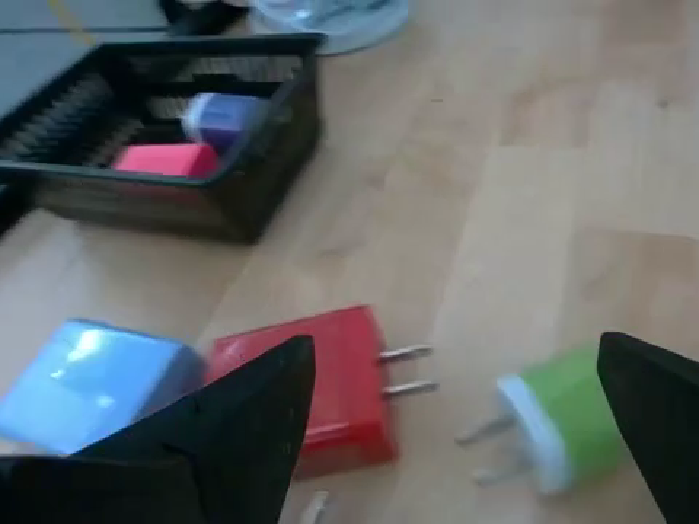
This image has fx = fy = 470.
<question>To make the red plug block at [350, 382] bump the green plug block at [568, 422] by a sideways shove, should the shove go leftward or rightward, as the camera sees it? Format: JSON</question>
<answer>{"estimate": "rightward"}</answer>
<question>If the picture were rotated 270 degrees clockwise, would the green plug block at [568, 422] appear below or above the red plug block at [350, 382]? Format: JSON</question>
<answer>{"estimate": "above"}</answer>
